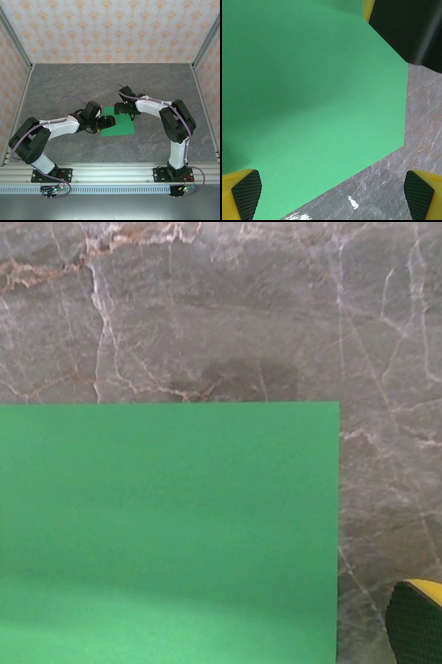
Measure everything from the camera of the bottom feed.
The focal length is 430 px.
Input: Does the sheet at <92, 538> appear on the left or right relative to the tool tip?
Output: Left for the sheet at <92, 538>.
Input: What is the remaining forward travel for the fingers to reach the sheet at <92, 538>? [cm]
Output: Close to 1.2 cm.
